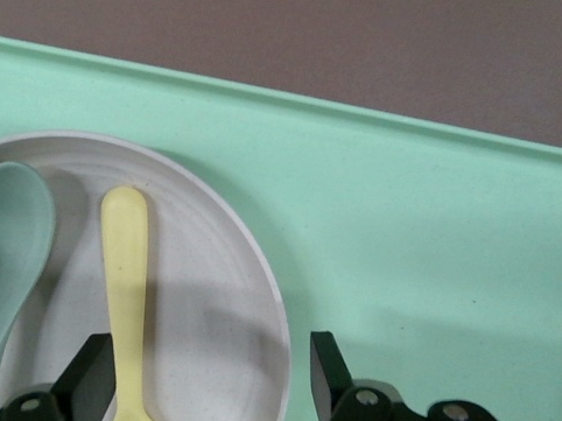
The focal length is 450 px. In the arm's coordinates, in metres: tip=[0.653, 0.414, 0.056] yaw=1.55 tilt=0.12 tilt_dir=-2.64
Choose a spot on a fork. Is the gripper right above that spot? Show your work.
Fork: pixel (128, 301)
Going straight down, the gripper lands at: (225, 310)
Error right in the picture ≈ -0.043 m
Error up in the picture ≈ 0.006 m
Picture right, in the arm's axes = (cos(yaw), sin(yaw)) = (cos(1.55), sin(1.55)) = (0.021, 1.000)
Picture up, in the arm's axes = (-sin(yaw), cos(yaw)) = (-1.000, 0.021)
Move = error right × picture right + error up × picture up = -0.043 × (0.021, 1.000) + 0.006 × (-1.000, 0.021) = (-0.007, -0.043) m
New position = tip + move = (0.653, 0.414) + (-0.007, -0.043) = (0.646, 0.371) m
Length of the move = √((-0.007)² + (-0.043)²) = 0.044 m
Lined up (within 0.02 m)? 0.044 ≥ 0.02, so no
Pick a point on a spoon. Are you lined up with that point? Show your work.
Spoon: pixel (4, 253)
Going straight down, the gripper lands at: (225, 310)
Error right in the picture ≈ -0.103 m
Error up in the picture ≈ 0.029 m
Picture right, in the arm's axes = (cos(yaw), sin(yaw)) = (cos(1.55), sin(1.55)) = (0.021, 1.000)
Picture up, in the arm's axes = (-sin(yaw), cos(yaw)) = (-1.000, 0.021)
Move = error right × picture right + error up × picture up = -0.103 × (0.021, 1.000) + 0.029 × (-1.000, 0.021) = (-0.031, -0.102) m
New position = tip + move = (0.653, 0.414) + (-0.031, -0.102) = (0.622, 0.312) m
Length of the move = √((-0.031)² + (-0.102)²) = 0.107 m
Lined up (within 0.02 m)? 0.107 ≥ 0.02, so no
